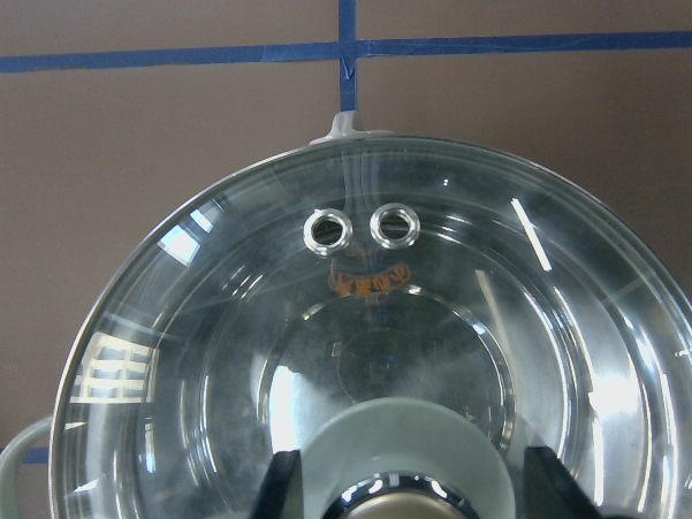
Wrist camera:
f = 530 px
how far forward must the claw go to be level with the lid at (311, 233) I'd say 64 millimeters.
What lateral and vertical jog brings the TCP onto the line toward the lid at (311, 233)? It needs 37 millimeters to the left and 71 millimeters up.
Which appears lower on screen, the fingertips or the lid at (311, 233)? In the picture, the fingertips appear lower than the lid at (311, 233).
